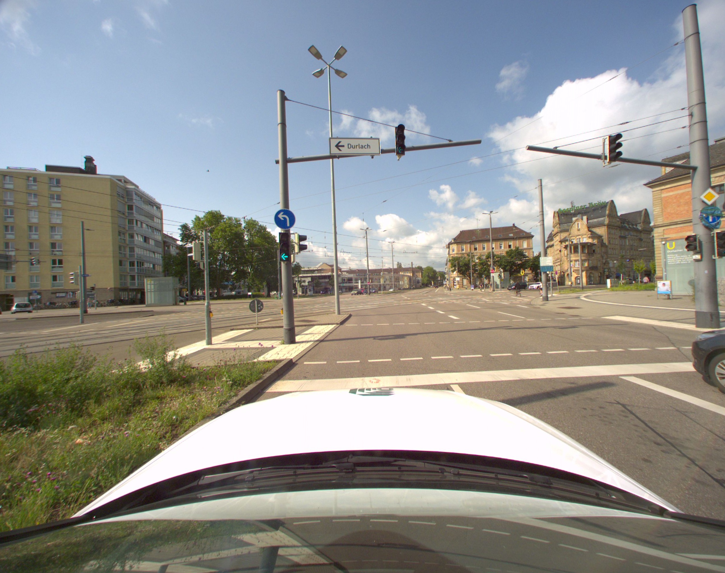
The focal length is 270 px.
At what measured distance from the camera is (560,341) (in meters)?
7.47

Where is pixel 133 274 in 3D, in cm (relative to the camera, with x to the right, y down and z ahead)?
(-4533, -204, 5262)

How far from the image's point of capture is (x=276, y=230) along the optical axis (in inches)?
316

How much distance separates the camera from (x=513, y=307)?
19260mm

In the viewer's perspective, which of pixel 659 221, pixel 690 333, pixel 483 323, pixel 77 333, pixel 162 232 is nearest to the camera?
pixel 690 333

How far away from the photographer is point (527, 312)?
1560cm

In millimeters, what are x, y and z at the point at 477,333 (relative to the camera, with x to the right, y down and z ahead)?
(3710, 1603, 9142)

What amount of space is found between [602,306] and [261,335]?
19.2 m

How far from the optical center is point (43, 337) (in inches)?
463

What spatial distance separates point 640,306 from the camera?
599 inches

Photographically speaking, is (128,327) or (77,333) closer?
(77,333)

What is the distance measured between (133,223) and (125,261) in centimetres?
755

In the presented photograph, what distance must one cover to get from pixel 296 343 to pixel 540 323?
9.79 meters

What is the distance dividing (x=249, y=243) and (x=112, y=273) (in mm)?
24745

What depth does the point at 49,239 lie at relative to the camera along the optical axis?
45740mm

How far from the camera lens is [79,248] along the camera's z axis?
154 feet

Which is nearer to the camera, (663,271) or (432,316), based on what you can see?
(432,316)

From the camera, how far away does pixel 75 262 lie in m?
46.6

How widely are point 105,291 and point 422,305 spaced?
56665 millimetres

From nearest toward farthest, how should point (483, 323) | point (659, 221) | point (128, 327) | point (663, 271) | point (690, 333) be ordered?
point (690, 333) < point (483, 323) < point (128, 327) < point (663, 271) < point (659, 221)

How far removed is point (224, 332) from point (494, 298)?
87.3ft

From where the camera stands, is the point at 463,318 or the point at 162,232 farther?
the point at 162,232

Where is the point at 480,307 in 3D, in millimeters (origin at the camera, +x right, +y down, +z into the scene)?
(8057, 1595, 19351)
